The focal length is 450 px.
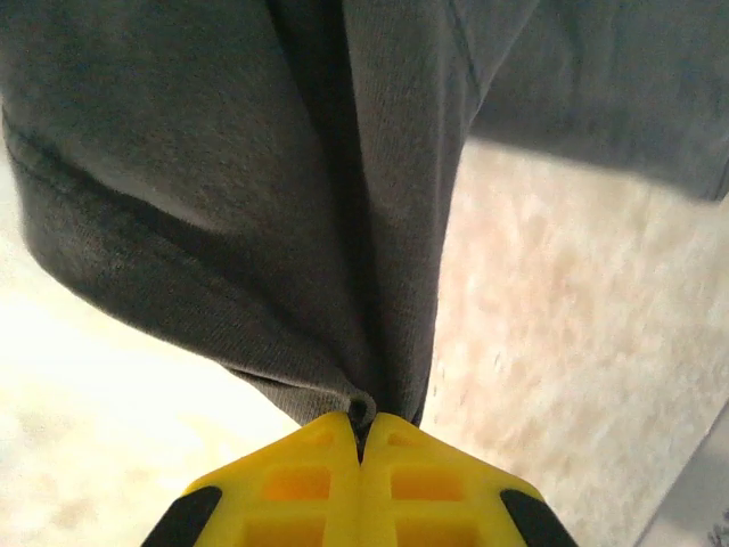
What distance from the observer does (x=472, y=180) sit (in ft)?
0.761

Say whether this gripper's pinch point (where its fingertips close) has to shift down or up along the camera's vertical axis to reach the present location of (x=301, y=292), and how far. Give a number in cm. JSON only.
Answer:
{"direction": "up", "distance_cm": 2.9}

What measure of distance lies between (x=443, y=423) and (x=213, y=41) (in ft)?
0.795

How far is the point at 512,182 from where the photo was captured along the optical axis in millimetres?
247

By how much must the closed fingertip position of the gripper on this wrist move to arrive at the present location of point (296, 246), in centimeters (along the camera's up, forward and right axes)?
(4.5, 6.9, -2.3)

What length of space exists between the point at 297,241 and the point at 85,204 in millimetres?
69

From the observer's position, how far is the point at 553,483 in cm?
38.7

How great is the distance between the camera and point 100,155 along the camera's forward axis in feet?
0.470

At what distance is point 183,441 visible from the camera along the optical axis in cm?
19.9

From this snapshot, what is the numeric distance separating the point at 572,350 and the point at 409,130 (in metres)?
0.257

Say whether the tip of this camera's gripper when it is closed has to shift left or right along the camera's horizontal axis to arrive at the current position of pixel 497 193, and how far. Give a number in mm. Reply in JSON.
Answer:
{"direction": "right", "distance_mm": 76}

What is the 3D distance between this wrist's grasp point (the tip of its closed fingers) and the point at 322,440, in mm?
16

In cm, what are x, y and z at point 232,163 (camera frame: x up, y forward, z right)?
(4.0, 15.7, -4.4)

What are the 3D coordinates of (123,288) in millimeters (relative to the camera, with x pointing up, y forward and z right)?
(-4, 144, -75)

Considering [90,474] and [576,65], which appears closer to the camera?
[90,474]

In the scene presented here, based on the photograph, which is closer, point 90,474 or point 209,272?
point 209,272

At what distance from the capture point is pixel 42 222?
0.460ft

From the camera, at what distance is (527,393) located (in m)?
0.322

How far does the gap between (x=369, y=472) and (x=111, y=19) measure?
0.500 feet

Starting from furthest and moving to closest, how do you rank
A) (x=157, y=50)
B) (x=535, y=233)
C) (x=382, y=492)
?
(x=535, y=233) > (x=157, y=50) > (x=382, y=492)

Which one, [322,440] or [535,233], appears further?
[535,233]

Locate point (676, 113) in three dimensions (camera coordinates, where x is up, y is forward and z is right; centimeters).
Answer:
(10.8, 29.3, 21.1)

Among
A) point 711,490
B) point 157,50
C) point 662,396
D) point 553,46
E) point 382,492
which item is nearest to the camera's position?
point 382,492

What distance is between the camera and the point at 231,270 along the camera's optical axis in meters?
0.155

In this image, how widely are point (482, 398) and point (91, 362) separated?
23.0 centimetres

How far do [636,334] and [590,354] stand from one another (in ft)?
0.195

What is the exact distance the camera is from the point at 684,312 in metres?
0.408
